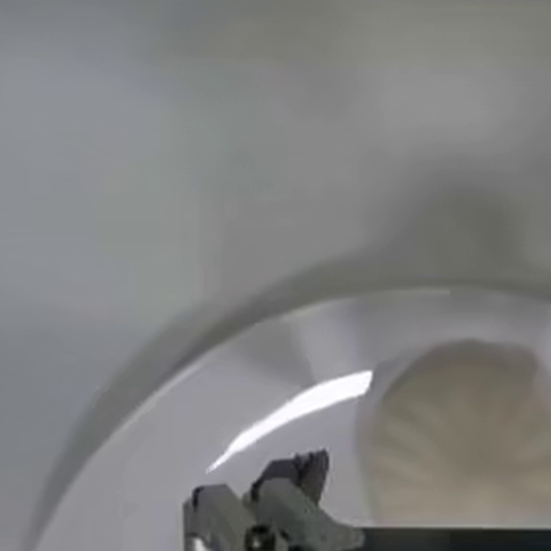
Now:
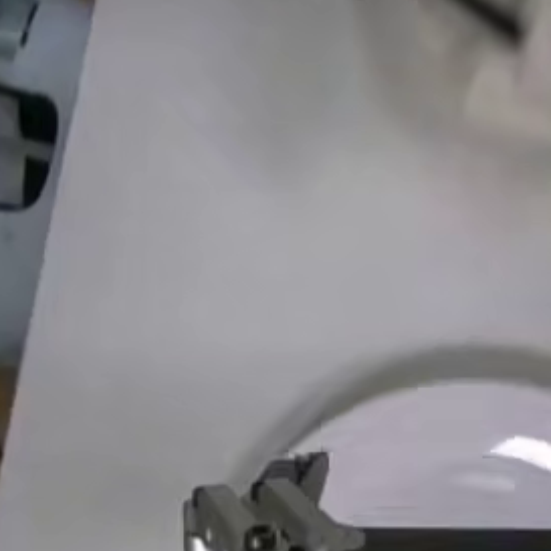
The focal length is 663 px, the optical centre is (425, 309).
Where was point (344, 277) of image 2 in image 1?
[193, 163]
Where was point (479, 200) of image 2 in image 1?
[382, 35]
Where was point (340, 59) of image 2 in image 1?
out of view
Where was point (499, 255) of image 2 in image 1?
[419, 110]
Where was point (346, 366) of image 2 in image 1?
[209, 291]
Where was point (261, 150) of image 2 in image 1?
out of view
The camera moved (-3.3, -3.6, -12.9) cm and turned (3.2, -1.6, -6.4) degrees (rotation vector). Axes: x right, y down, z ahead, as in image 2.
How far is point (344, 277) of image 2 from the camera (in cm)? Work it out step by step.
In image 1: (193, 163)
Lens distortion: small
Corrected for the turn = (193, 163) rotated by (-3.2, 1.6, 6.4) degrees = (231, 179)
Parallax in x = 231 - 344 = -113 px
Pixels from centre = 231 - 425 = -194 px
Depth = (focal length × move right - pixels from centre × move ahead) / parallax = (663 × (-3.3) - (-194) × (-12.9)) / (-113) = (-2187.9 - 2502.6) / (-113) = -4690.5 / (-113) = 41.5 cm
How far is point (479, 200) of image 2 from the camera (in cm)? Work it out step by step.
In image 1: (382, 35)
Lens distortion: small
Corrected for the turn = (382, 35) rotated by (-3.2, 1.6, 6.4) degrees = (429, 76)
Parallax in y = 76 - 200 = -124 px
Pixels from centre = 76 - 309 = -233 px
Depth = (focal length × move down - pixels from centre × move ahead) / parallax = (663 × (-3.6) - (-233) × (-12.9)) / (-124) = (-2386.8 - 3005.7) / (-124) = -5392.5 / (-124) = 43.5 cm
